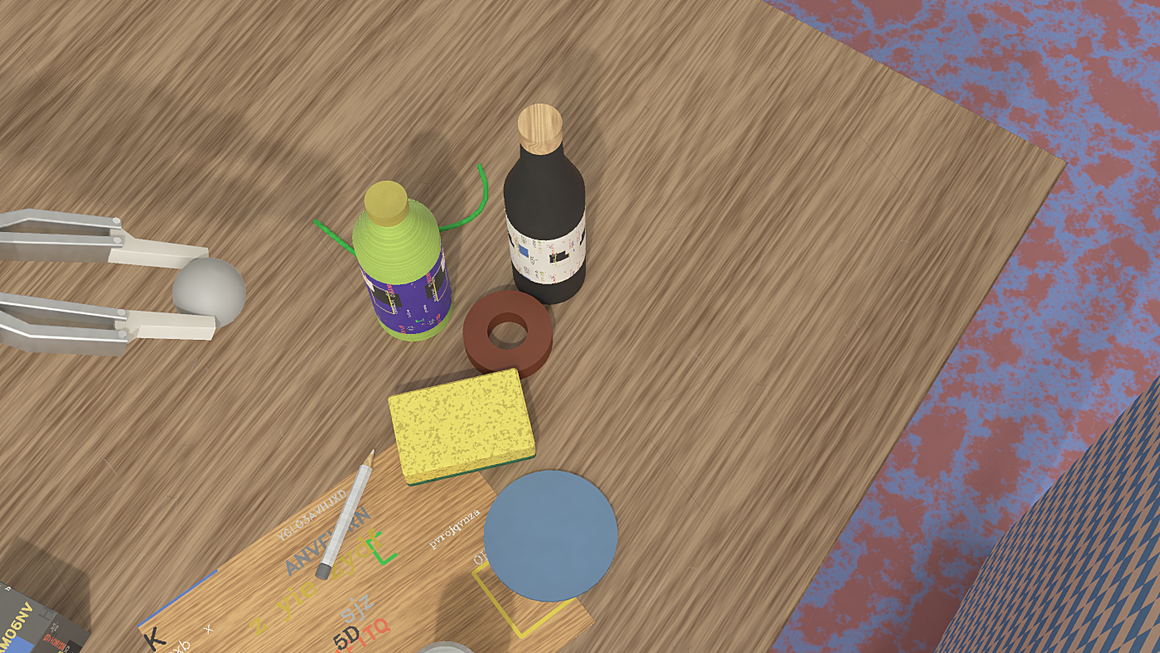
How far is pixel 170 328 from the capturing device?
0.84 metres

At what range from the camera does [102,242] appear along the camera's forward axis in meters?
0.85

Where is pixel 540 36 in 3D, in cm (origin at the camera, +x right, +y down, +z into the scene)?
(-3.5, -25.6, 128.1)

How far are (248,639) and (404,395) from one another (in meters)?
0.21

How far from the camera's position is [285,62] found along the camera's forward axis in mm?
1272

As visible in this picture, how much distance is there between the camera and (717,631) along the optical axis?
1.07 meters

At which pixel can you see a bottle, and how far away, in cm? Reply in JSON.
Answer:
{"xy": [545, 210], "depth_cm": 104.0}

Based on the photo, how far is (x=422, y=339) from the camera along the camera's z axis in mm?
1164

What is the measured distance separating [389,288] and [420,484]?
156 mm

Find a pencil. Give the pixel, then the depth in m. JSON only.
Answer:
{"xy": [345, 519], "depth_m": 1.097}

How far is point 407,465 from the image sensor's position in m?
1.09

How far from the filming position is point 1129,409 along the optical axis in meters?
1.49

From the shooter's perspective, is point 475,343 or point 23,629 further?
point 475,343

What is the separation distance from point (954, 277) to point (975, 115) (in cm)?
15.7

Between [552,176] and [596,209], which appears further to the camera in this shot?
[596,209]

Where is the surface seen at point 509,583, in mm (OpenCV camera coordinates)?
(-52, 192, 1081)

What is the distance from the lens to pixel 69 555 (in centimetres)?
109.8

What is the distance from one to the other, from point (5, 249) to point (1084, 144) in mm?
1842

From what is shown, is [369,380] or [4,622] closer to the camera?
[4,622]
